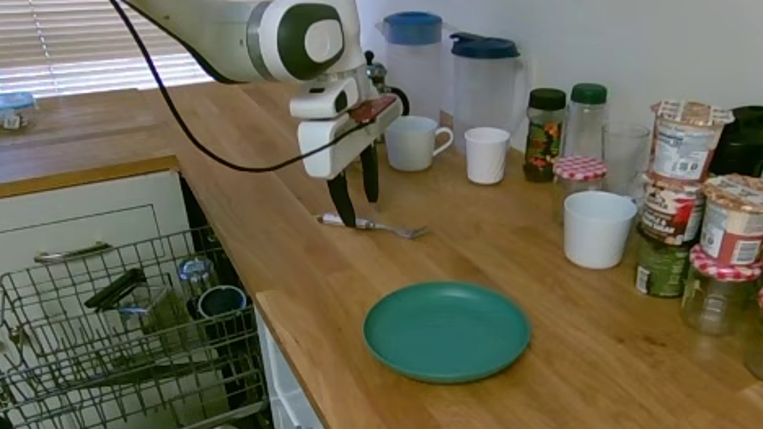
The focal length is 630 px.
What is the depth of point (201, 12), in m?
0.738
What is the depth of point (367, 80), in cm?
85.2
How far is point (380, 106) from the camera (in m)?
0.951
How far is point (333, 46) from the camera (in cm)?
75.7
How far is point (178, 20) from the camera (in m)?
0.710
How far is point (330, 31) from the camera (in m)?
0.747
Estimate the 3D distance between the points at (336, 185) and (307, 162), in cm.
6.5
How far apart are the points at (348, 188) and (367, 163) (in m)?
0.087
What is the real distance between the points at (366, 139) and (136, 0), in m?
0.355
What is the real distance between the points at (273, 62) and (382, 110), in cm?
25.5
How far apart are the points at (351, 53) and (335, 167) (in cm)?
14.7
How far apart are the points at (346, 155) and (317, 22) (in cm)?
18.9
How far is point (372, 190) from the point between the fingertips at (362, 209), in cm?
4.2
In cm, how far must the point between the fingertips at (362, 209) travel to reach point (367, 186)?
4.5
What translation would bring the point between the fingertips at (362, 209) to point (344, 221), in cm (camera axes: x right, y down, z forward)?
-2.3, 2.2, -3.7
